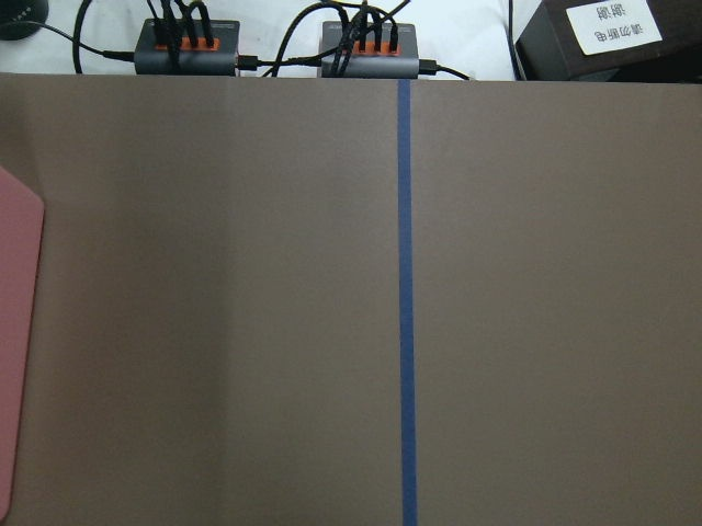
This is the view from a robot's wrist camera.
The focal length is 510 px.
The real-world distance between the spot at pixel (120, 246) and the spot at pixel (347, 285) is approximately 0.166 m.
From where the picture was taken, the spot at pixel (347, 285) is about 0.371 m away.
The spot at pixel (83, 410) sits 0.343 m from the camera.
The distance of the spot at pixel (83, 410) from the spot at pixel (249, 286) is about 0.138 m.
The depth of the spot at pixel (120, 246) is 0.366 m.
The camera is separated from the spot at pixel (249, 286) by 0.367 m.
